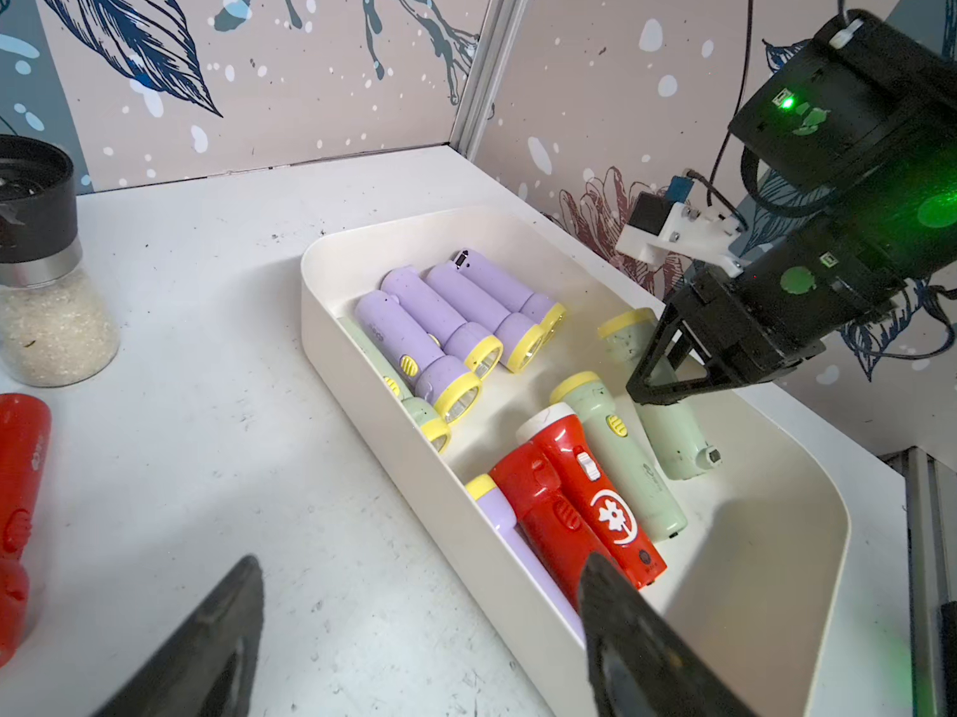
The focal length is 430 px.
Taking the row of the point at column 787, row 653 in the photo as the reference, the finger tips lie above it.
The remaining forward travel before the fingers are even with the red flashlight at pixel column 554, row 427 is 17.9 centimetres.
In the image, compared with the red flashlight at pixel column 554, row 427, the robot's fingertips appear lower.
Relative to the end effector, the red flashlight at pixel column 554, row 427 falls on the right.
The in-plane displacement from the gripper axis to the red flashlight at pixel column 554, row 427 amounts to 9.7 centimetres to the right and 10.8 centimetres down.
